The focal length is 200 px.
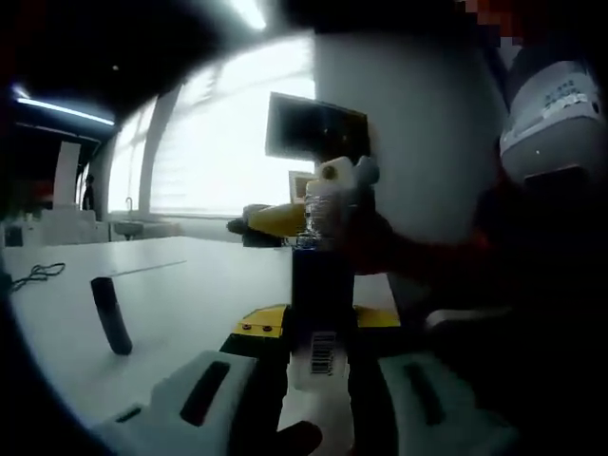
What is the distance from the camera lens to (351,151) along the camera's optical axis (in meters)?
1.101

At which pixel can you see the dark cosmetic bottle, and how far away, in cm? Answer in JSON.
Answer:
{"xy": [322, 294], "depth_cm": 9.7}

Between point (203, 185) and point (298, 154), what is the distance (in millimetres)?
1079

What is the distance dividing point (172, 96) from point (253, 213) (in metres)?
3.046

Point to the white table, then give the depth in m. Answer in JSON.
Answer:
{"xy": [180, 275], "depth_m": 0.396}

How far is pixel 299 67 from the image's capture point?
4.481ft

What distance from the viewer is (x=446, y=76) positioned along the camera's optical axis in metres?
0.987

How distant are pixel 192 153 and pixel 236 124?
1.851 feet

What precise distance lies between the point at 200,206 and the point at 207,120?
0.867 meters

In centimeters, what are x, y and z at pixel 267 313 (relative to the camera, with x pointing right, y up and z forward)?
(-2.3, -5.2, 9.8)

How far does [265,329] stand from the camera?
82mm

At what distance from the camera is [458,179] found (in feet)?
3.280

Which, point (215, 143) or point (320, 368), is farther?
point (215, 143)

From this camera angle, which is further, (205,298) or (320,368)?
(205,298)

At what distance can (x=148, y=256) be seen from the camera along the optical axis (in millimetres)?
513

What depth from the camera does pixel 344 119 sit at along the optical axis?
3.505 ft

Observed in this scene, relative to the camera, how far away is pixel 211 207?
5.124 feet

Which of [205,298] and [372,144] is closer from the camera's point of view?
[205,298]

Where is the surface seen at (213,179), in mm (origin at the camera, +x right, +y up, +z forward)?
(-840, 336, 1562)
